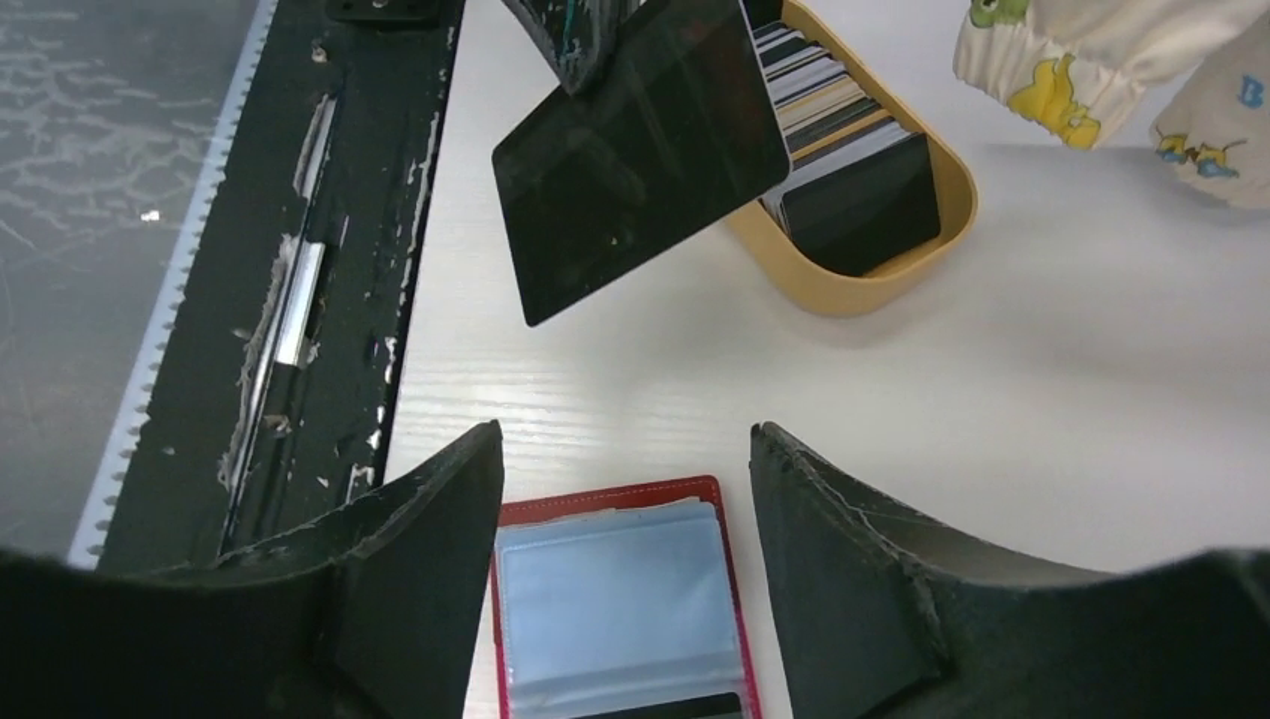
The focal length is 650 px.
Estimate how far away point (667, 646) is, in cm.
26.0
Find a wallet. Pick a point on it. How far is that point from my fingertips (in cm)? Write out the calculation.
Where the fingertips would meet: at (624, 435), depth ≈ 15.0 cm
Wallet: at (619, 625), depth ≈ 26.3 cm
Forward = object depth - fingertip depth = 26.3 - 15.0 = 11.3 cm
Right of the fingertips ≈ -0.3 cm
Down from the fingertips ≈ 9.1 cm
Straight-line distance = sqrt(forward^2 + right^2 + down^2) = sqrt(11.3^2 + (-0.3)^2 + 9.1^2) = 14.5 cm
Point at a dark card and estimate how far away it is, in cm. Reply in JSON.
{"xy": [632, 161], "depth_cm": 14.5}
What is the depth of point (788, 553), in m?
0.11
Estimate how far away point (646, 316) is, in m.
0.33
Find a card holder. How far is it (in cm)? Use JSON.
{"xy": [822, 270], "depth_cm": 28.8}
